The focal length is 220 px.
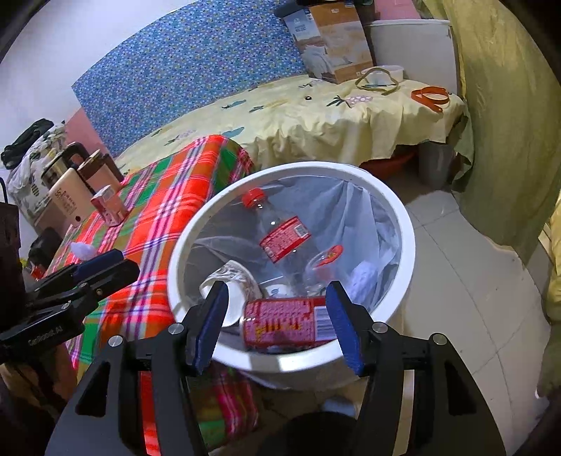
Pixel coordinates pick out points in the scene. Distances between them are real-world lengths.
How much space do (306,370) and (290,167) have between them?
23.5cm

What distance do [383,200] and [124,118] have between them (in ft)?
5.785

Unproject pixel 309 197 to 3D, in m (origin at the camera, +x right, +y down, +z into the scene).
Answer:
(0.047, -0.047, 0.282)

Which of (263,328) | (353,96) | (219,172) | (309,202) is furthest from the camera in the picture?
(353,96)

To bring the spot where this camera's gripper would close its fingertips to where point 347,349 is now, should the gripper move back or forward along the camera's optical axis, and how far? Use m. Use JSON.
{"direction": "back", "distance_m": 0.054}

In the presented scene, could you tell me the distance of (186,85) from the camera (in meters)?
1.143

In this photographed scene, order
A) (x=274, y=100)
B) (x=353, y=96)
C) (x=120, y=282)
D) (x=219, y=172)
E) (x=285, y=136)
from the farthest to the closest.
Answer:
1. (x=274, y=100)
2. (x=353, y=96)
3. (x=285, y=136)
4. (x=219, y=172)
5. (x=120, y=282)

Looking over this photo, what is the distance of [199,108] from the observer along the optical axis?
4.151 ft

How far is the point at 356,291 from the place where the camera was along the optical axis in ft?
0.698

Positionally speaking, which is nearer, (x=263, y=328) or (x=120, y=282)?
(x=120, y=282)

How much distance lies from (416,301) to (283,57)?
1.574 meters

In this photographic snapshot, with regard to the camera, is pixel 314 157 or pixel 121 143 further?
pixel 121 143

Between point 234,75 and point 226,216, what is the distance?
4.555ft

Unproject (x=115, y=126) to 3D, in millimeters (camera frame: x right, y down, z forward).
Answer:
(-1215, -817, 1176)

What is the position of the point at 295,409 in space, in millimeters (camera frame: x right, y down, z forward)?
(58, 477, 438)

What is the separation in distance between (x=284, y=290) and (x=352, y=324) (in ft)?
0.687

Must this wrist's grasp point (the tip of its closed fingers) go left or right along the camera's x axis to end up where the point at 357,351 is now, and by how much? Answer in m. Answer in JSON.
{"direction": "right", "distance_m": 0.030}

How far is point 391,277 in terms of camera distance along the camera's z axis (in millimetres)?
160

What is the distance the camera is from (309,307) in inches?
6.68

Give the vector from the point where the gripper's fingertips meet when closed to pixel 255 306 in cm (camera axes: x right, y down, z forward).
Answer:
(-1.7, 2.6, 4.8)

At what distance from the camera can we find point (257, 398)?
0.218 m

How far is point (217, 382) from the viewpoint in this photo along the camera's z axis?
199mm

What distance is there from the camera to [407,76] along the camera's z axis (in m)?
0.716

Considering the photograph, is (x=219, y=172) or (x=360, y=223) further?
(x=219, y=172)

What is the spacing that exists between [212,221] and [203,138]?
0.355 metres

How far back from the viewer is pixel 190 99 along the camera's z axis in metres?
1.222

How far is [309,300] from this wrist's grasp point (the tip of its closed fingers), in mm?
61
